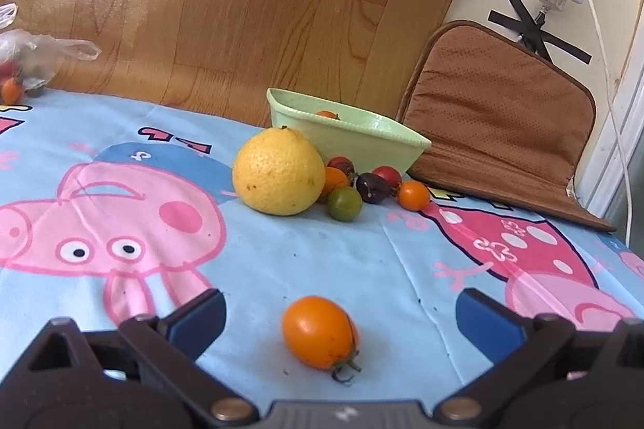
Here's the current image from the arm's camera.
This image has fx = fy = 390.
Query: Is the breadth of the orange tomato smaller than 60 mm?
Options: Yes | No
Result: Yes
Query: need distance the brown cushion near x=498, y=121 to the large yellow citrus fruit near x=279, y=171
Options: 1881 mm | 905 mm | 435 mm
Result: 435 mm
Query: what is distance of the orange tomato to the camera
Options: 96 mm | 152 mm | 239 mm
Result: 152 mm
